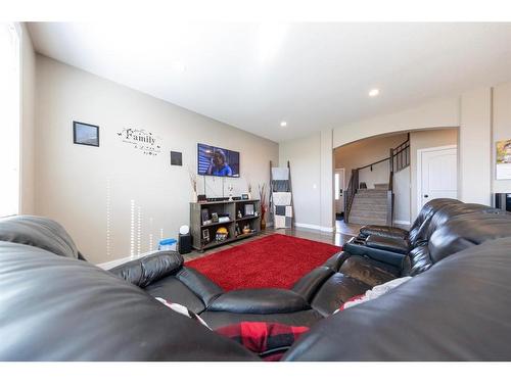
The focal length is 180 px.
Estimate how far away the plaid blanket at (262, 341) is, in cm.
52.9
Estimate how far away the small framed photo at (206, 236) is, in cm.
309.8
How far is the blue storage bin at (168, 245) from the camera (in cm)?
262.7
